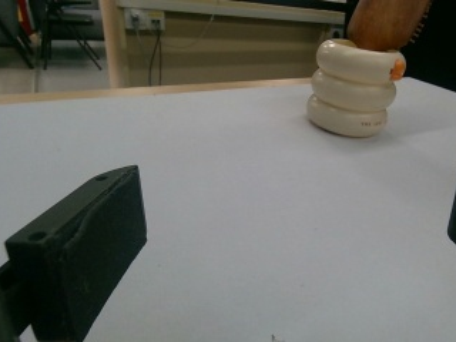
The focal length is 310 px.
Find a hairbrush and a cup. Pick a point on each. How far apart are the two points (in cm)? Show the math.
Hairbrush: pixel (386, 22), depth ~ 34.1 cm
Cup: pixel (354, 89), depth ~ 34.3 cm
Gap across the image ~ 8.3 cm
Depth gap = 34.3 - 34.1 = 0.2 cm
Straight-line distance = sqrt(gap across the image**2 + depth gap**2) = sqrt(8.3**2 + 0.2**2) = 8.3 cm
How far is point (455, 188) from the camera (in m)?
0.298
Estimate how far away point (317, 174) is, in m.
0.292
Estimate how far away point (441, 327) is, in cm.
16.7
